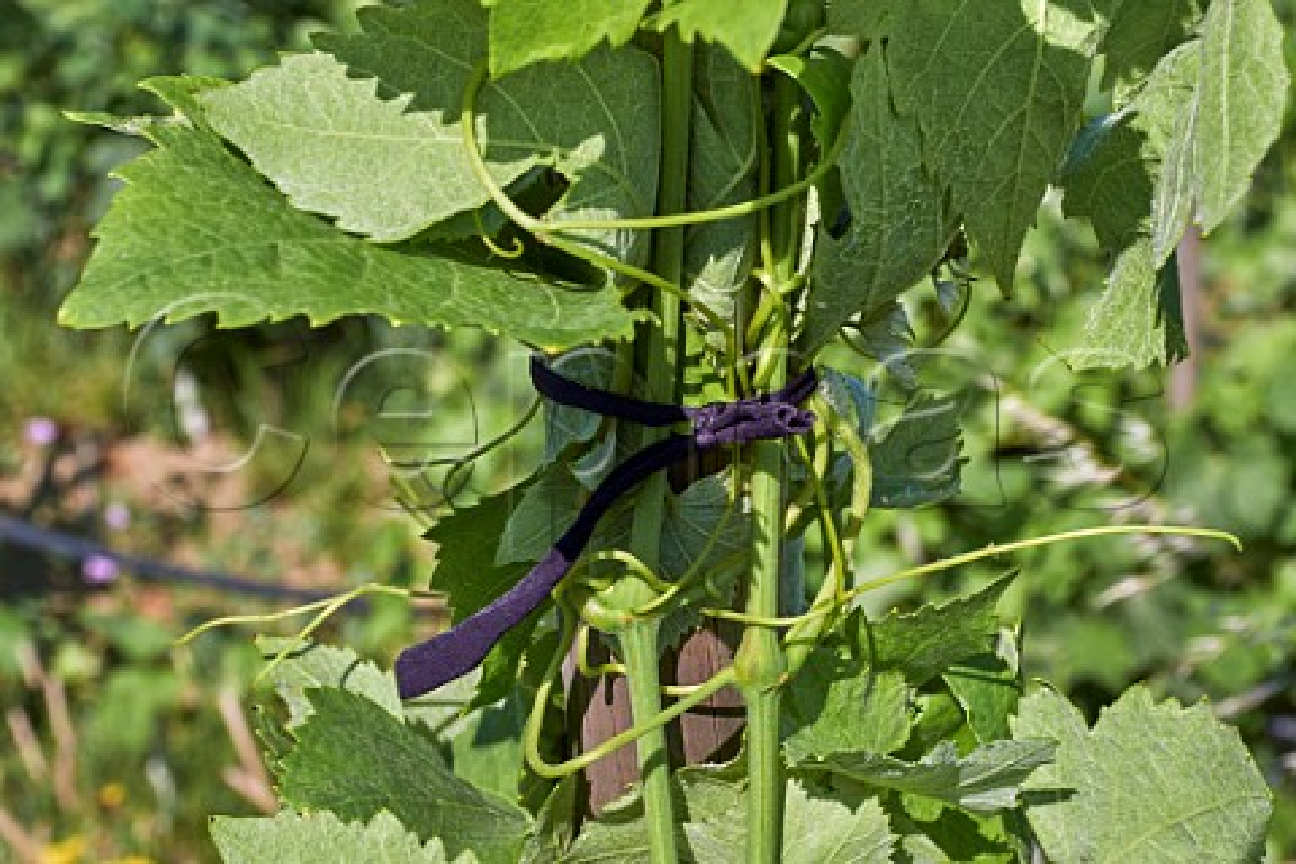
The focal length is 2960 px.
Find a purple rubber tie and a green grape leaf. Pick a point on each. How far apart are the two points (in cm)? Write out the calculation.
Purple rubber tie: at (603, 498), depth ≈ 69.2 cm
Green grape leaf: at (292, 260), depth ≈ 64.2 cm
Gap across the image ≈ 8.5 cm
Depth gap = 69.2 − 64.2 = 5.0 cm
Distance = √(gap across the image² + depth gap²) = √(8.5² + 5.0²) = 9.9 cm
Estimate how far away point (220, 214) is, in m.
0.646
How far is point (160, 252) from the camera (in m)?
0.626
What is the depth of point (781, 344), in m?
0.700
